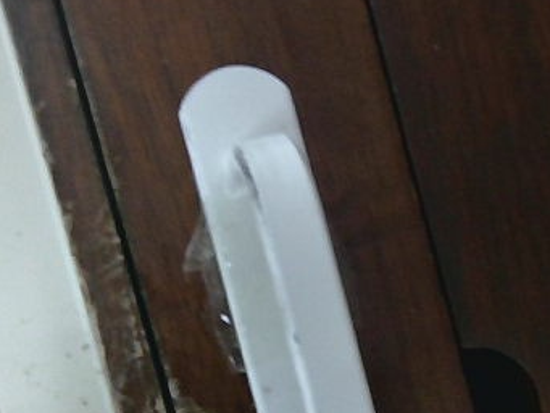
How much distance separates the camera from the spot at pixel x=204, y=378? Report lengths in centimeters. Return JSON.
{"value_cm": 19.5}
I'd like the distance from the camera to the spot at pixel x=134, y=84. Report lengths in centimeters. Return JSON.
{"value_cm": 20.0}
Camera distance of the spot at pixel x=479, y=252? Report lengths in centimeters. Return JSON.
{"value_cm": 20.9}
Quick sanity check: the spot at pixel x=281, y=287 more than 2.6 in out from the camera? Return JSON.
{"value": true}
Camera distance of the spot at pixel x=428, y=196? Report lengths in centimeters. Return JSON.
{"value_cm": 20.8}
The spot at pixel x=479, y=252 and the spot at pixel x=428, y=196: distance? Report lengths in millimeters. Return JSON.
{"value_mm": 22}
